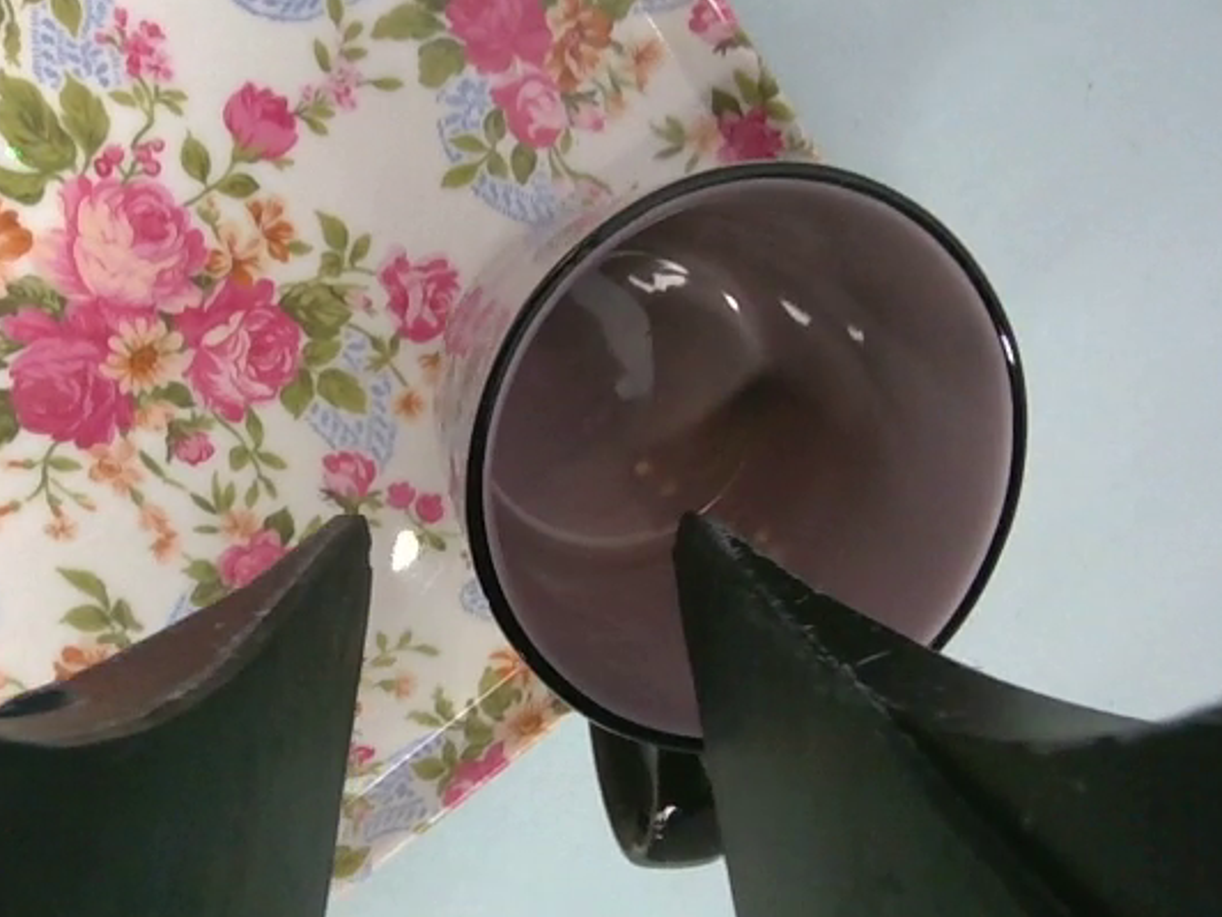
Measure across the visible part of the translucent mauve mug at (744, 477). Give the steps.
Physical size ≈ 8.7 cm
Edge pixels: (495, 615), (1010, 332)
Apparent size = √((1010 - 495)² + (615 - 332)²) = 588 px
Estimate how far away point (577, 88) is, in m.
0.202
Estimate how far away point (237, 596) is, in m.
0.105
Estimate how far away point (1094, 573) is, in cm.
25.5
